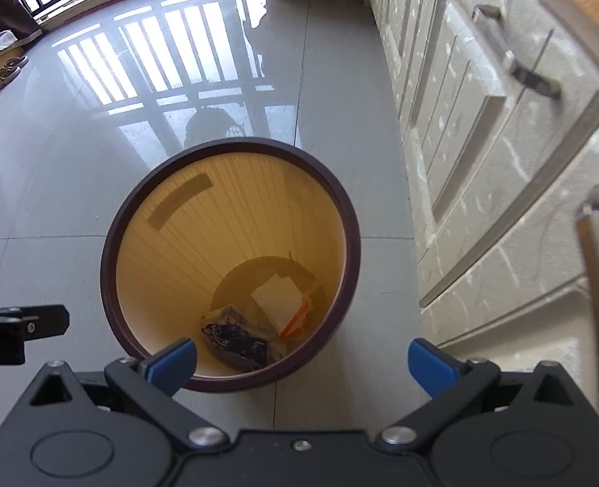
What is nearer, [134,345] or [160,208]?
[134,345]

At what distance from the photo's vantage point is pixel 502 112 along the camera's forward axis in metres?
0.189

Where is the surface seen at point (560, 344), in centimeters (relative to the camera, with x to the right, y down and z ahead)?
(13.7, 5.1, 12.6)

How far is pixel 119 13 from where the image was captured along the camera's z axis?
1.166 m

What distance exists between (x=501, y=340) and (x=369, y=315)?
11.94 inches

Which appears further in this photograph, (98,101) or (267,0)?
(267,0)

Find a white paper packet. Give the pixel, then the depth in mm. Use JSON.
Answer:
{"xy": [276, 301], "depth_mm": 475}

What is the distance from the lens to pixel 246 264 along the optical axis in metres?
0.531

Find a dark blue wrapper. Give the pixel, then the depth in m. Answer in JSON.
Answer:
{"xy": [232, 343], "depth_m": 0.446}

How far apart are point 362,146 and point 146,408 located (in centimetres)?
63.5

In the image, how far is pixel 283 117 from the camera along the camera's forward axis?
68.5 cm

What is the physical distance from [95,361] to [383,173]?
25.27 inches

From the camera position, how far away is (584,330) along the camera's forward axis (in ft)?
0.351

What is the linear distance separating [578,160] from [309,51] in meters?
0.844

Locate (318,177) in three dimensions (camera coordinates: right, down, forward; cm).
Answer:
(1.7, -6.0, 29.7)

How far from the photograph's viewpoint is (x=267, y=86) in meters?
0.738

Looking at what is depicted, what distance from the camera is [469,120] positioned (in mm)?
250

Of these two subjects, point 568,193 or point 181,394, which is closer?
point 568,193

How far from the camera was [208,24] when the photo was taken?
935mm
